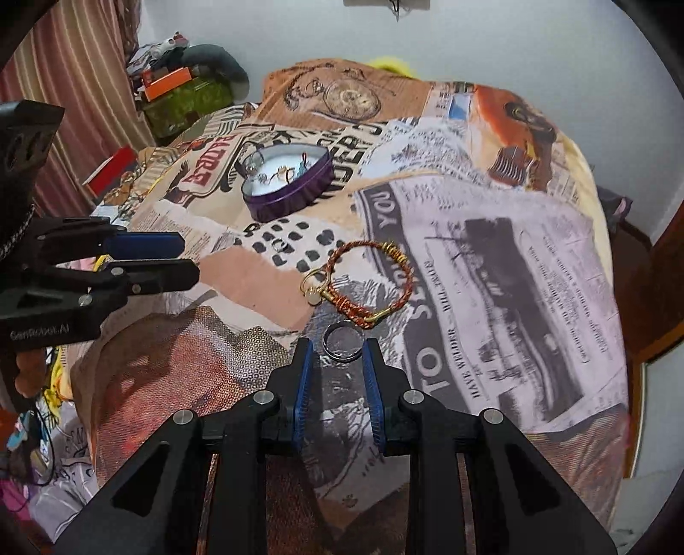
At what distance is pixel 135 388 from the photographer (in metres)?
0.106

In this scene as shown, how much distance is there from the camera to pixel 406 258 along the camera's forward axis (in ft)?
0.567

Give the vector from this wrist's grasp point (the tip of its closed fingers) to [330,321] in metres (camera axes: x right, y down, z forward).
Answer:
(-0.003, -0.015, 0.015)

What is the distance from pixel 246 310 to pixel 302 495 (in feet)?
0.343

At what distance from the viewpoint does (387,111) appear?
19.36 inches

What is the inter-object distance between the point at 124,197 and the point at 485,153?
0.994m

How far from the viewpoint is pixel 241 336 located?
0.135 m

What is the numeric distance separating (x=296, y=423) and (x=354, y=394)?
5.0cm

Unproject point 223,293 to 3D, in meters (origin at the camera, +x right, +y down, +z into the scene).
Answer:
(-0.069, 0.007, 0.156)

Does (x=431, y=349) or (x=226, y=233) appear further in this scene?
(x=226, y=233)

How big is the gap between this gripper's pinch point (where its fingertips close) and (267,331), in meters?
0.040

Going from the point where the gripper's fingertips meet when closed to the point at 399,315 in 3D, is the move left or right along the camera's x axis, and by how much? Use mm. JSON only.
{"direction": "right", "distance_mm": 35}

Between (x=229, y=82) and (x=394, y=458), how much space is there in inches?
77.08

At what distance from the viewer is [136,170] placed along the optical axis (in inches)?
29.30

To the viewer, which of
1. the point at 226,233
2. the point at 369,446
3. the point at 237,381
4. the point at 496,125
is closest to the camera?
the point at 369,446

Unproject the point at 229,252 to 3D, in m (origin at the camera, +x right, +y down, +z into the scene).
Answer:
(-0.076, -0.022, 0.182)

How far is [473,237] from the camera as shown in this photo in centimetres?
19.5

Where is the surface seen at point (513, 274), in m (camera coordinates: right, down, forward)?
(0.143, -0.007, 0.175)

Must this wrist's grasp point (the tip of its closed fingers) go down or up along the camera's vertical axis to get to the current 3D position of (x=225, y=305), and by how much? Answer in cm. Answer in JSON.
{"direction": "up", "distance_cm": 2.3}

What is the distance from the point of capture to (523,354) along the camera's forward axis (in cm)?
13.3

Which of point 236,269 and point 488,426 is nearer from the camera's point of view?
point 488,426

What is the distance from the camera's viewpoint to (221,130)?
2.848 feet

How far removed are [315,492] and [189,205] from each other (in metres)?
0.313

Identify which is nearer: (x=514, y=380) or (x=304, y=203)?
(x=514, y=380)

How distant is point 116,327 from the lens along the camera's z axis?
0.138m

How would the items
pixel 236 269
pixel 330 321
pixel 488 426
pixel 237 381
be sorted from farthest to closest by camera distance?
pixel 236 269 → pixel 330 321 → pixel 237 381 → pixel 488 426

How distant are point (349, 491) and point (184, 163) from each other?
1.427 feet
